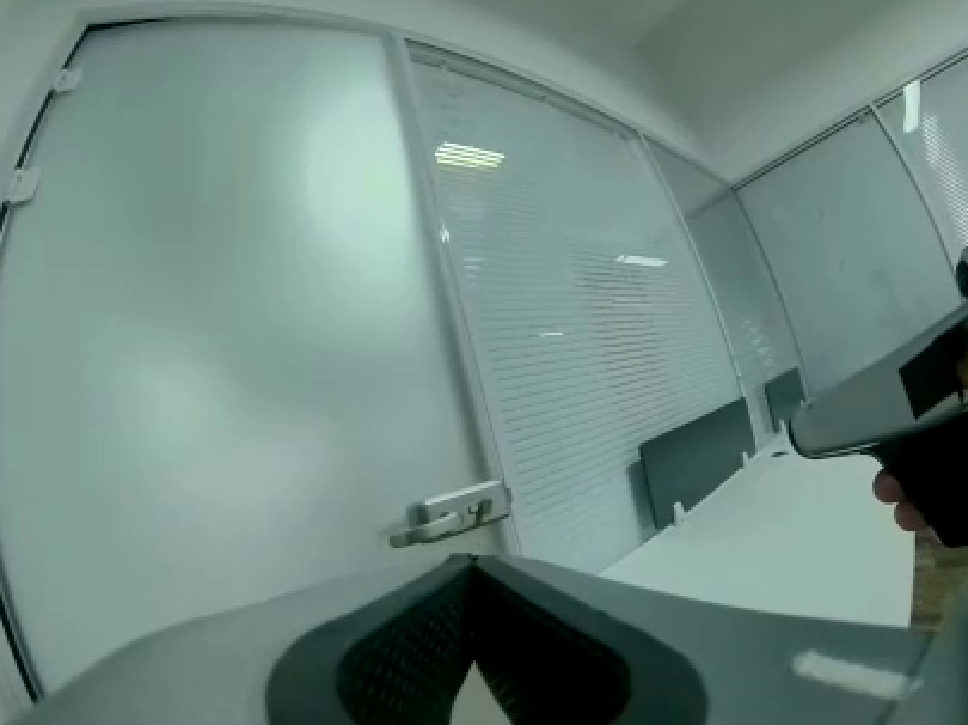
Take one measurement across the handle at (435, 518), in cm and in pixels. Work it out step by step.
Real span ≈ 21.8 cm
Endpoints: (394, 532), (508, 496)
Apparent span = √((508 − 394)² + (532 − 496)²) = 120 px
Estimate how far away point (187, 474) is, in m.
0.443
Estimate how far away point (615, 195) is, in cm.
115.3
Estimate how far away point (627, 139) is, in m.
1.352
